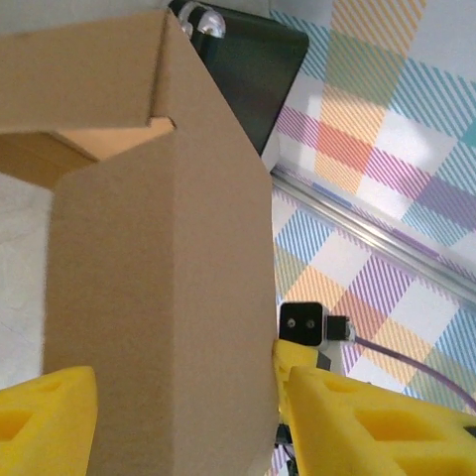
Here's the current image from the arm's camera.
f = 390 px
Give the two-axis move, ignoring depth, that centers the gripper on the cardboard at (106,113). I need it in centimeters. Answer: 2.7 left and 5.4 up
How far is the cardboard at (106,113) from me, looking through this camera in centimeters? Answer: 12.5
